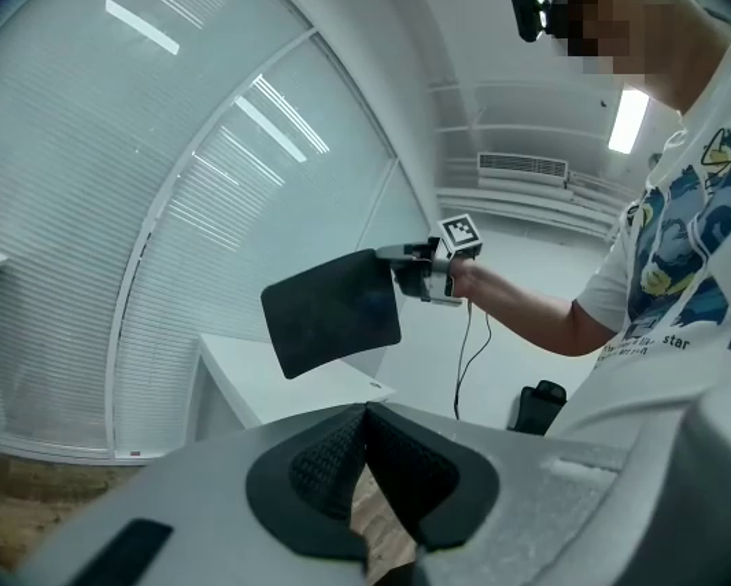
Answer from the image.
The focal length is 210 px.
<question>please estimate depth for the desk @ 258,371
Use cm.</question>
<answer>Approximately 71.0 centimeters.</answer>
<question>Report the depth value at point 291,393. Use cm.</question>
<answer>I'd estimate 65.8 centimeters.</answer>
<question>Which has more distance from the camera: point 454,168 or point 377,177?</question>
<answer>It would be point 454,168.</answer>
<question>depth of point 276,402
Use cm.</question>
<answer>About 56.0 centimeters from the camera.</answer>
